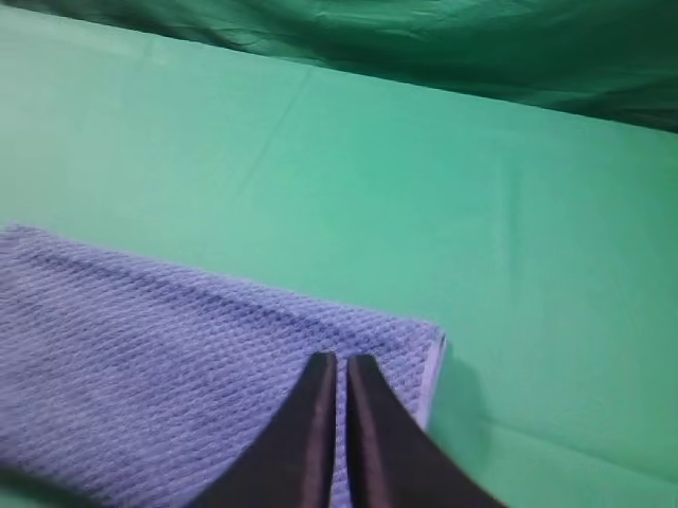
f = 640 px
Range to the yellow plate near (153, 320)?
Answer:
This image doesn't seem to have a yellow plate in it.
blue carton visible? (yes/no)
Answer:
no
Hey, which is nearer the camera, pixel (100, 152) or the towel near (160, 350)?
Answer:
The towel near (160, 350) sits closer.
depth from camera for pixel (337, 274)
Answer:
Roughly 54.8 centimeters.
